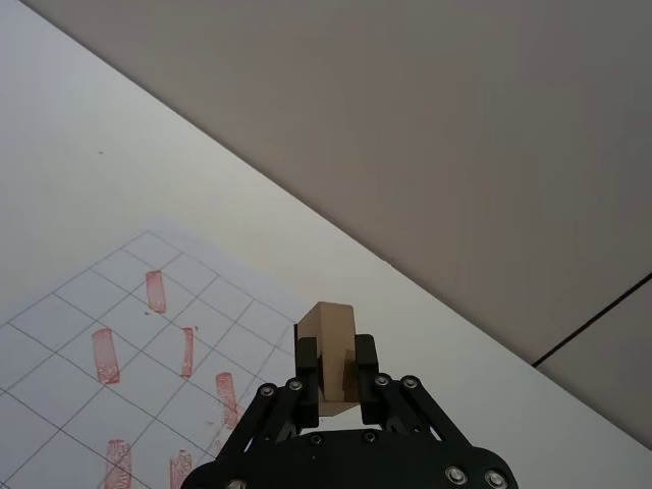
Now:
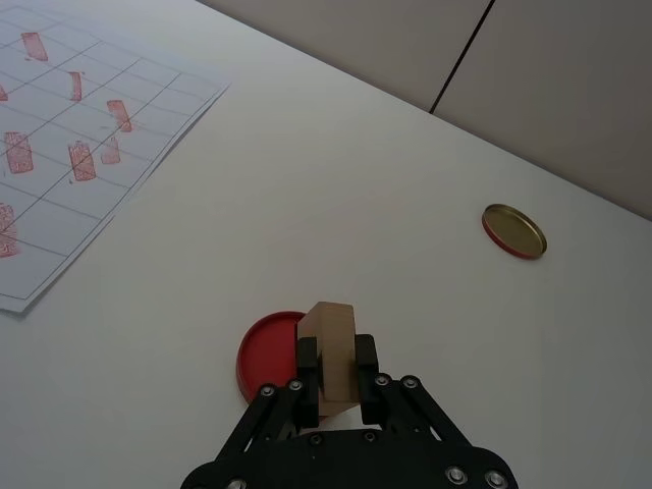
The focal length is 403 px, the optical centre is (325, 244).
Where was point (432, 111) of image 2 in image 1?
[539, 364]
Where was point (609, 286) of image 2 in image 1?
out of view
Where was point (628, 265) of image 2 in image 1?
out of view
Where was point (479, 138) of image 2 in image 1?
[591, 408]
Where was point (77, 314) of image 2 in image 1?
out of view
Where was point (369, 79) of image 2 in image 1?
[474, 318]
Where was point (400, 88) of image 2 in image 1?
[508, 335]
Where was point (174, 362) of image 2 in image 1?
out of view
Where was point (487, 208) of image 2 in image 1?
out of view
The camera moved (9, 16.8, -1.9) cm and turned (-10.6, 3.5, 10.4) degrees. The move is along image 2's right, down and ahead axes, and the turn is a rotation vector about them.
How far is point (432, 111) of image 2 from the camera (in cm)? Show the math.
In image 1: (539, 364)
Lens distortion: small
With the camera's turn undone = (539, 364) rotated by (10.6, -3.5, -10.4) degrees = (514, 249)
Shift in y = 249 - 111 = 138 px
Pixels from centre = 249 - 244 = 5 px
Depth = (focal length · move down - pixels from centre · move ahead) / shift = (403 · 16.8 - 5 · (-1.9)) / 138 = (6770.4 - (-9.5)) / 138 = 6779.9 / 138 = 49.1 cm
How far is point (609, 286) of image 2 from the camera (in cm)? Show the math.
In image 1: out of view, so can't triangulate
Estimated depth ≈ 36.7 cm
